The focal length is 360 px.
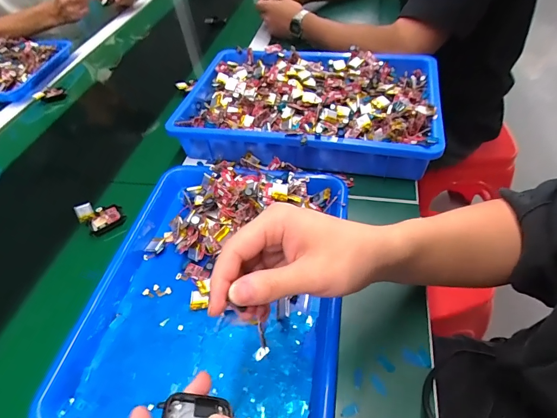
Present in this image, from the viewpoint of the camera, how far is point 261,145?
0.493 metres

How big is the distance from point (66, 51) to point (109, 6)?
0.775 feet

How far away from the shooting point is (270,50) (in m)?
0.624

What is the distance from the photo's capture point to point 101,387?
1.078 feet

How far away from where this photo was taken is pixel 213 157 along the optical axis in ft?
1.764

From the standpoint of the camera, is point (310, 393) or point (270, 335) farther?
point (270, 335)

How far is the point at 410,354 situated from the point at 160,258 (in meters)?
0.288

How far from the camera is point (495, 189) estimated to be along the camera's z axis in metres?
0.991

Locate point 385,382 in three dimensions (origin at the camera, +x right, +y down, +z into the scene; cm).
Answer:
(9.5, 15.4, 31.7)

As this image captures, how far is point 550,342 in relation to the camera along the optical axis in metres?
0.286

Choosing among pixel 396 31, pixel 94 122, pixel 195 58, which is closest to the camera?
pixel 396 31

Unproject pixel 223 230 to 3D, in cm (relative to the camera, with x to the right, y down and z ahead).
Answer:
(-5.9, 2.3, 39.0)

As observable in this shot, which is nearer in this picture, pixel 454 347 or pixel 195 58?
pixel 454 347

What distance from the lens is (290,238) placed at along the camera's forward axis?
243 millimetres

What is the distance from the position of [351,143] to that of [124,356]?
0.344 meters

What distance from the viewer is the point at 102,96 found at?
123.2 centimetres

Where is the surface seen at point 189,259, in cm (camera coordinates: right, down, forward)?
(-10.3, 5.8, 41.3)

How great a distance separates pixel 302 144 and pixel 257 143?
0.065m

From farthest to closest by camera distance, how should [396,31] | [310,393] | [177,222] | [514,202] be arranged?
1. [396,31]
2. [177,222]
3. [514,202]
4. [310,393]

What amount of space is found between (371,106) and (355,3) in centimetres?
59.3

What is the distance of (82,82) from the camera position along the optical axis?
4.166ft

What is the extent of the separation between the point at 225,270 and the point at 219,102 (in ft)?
1.265

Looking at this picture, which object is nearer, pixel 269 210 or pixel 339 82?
pixel 269 210
